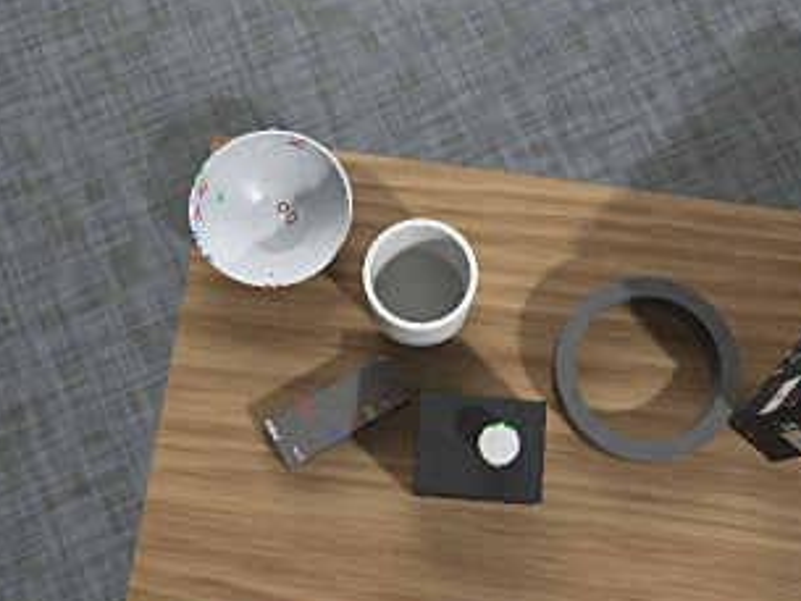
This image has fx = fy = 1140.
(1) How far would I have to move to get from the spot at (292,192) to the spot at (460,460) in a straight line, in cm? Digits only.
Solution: 18
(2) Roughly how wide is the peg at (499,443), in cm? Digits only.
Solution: 2
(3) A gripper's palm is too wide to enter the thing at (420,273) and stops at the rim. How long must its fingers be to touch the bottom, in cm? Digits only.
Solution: 5
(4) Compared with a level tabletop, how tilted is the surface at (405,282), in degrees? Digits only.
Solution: 0
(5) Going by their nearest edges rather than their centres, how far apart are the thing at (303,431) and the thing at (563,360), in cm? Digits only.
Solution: 8
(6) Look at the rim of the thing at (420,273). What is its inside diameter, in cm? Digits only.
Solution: 5
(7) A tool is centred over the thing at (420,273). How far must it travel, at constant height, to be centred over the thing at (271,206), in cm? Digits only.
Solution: 9
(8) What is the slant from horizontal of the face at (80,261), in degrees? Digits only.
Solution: 0
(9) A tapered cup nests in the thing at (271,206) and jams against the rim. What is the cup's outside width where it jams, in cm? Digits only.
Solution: 8
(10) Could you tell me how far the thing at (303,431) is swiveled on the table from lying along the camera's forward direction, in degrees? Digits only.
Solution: 62
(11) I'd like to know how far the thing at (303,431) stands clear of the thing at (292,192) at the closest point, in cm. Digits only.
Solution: 5
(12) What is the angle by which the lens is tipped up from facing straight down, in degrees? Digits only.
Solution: 12
